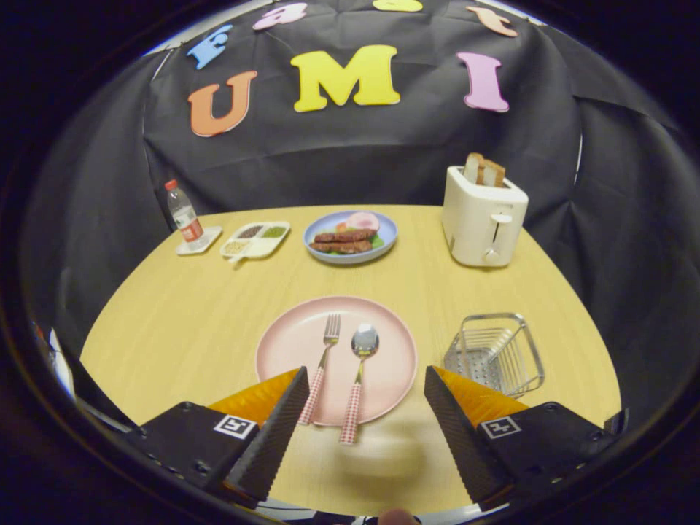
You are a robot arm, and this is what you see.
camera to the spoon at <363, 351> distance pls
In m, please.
Approximately 0.273m.
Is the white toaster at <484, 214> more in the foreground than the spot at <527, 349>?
No
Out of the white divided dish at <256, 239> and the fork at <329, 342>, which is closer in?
The fork is closer to the camera.
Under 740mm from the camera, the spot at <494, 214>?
Yes
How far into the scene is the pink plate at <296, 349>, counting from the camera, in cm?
It's roughly 28.5cm from the lens.
